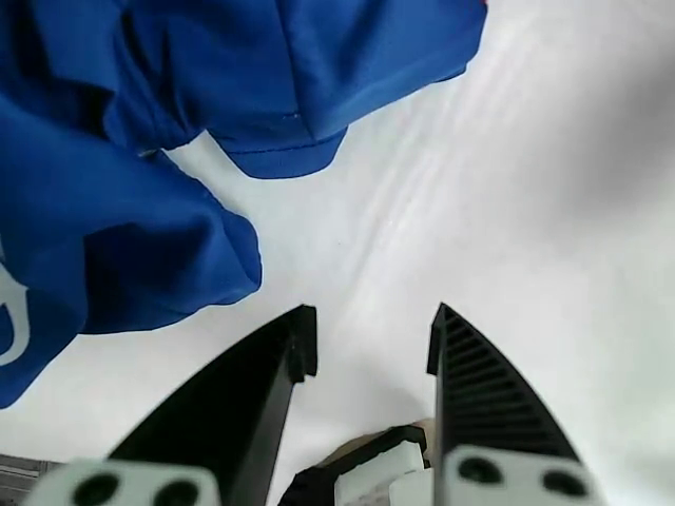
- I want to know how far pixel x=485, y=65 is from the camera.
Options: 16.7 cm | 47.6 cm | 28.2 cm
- 16.7 cm
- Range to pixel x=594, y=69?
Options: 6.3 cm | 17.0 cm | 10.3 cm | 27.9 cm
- 17.0 cm
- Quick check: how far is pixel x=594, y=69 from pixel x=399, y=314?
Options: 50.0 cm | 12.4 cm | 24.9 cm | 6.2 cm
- 12.4 cm
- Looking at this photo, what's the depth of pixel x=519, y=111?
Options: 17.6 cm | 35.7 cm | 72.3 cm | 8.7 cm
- 17.6 cm
